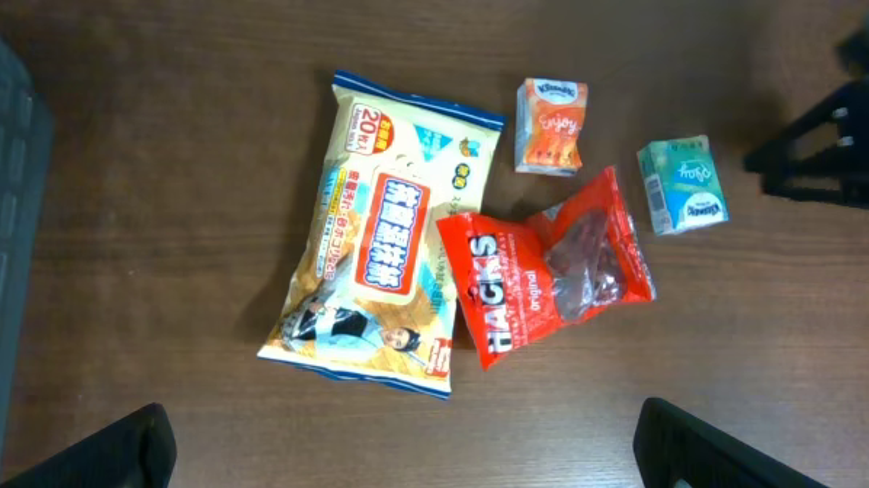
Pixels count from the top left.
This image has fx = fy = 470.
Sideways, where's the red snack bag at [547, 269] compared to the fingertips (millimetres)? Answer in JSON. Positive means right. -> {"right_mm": 102}
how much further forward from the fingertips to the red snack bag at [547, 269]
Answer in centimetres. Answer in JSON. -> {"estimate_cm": 23.9}
